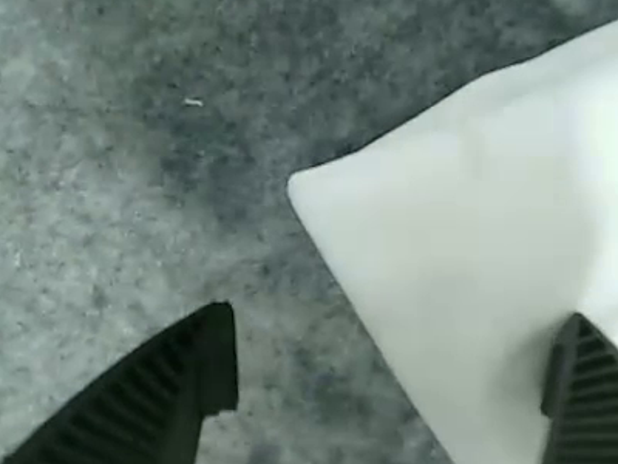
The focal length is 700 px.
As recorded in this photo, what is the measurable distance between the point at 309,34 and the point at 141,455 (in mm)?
76

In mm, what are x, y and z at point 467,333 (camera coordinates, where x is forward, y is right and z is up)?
(134, 30, -19)

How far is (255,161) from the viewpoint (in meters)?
0.13

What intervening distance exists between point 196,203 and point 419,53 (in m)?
0.05

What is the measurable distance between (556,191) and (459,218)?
17 mm

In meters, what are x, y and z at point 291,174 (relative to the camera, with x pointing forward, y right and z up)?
(0.135, -0.003, 0.011)

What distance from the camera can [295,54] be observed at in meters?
0.13

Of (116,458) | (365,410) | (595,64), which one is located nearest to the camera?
(116,458)

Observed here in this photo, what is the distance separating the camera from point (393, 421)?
0.16m

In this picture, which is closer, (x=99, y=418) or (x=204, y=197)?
(x=99, y=418)

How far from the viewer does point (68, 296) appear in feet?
0.47

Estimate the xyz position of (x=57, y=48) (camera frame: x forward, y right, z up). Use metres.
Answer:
(0.125, -0.046, 0.033)

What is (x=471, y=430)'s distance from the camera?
0.15 meters

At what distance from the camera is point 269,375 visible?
0.496 feet

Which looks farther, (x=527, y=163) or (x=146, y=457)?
(x=527, y=163)

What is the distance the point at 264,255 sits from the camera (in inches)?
5.56

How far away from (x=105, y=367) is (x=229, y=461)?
36 millimetres

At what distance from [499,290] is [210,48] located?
0.225ft

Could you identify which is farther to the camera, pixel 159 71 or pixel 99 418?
pixel 159 71

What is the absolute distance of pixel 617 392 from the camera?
0.343 feet

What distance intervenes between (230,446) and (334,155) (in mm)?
70

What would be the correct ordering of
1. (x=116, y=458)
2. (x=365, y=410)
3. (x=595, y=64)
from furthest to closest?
1. (x=365, y=410)
2. (x=595, y=64)
3. (x=116, y=458)

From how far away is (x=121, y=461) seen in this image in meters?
0.09
